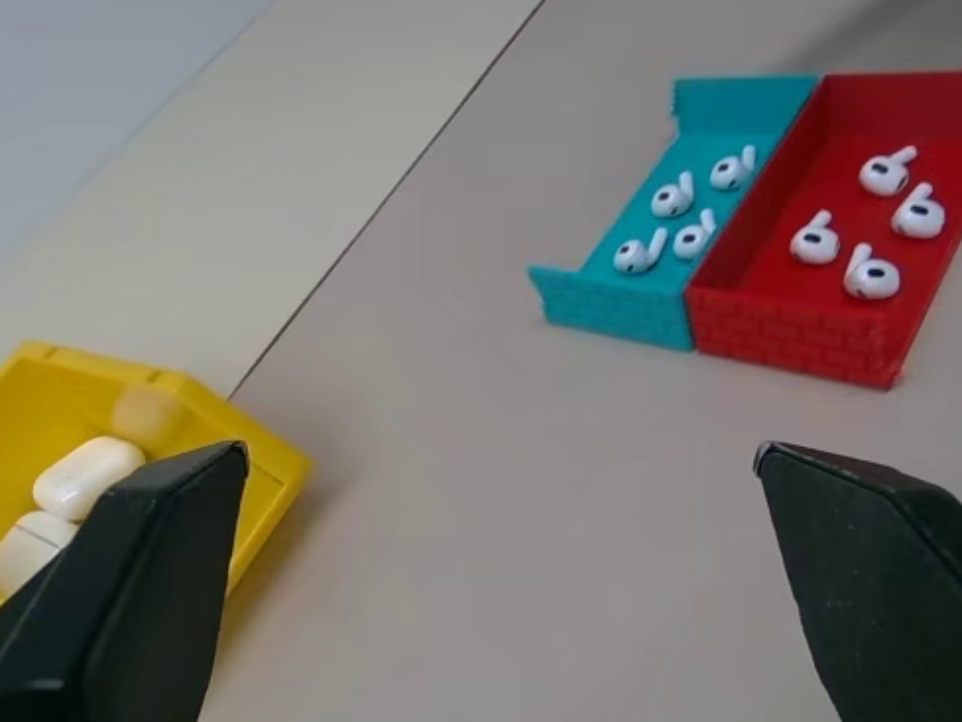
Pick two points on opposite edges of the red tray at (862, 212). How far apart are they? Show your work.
True size ≈ 8.2 cm
Opposite edges: (766, 168), (953, 255)
Size in the image = √((953 − 766)² + (255 − 168)²) = 206 px
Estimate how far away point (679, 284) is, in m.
0.328
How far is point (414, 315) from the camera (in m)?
0.392
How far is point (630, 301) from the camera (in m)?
0.308
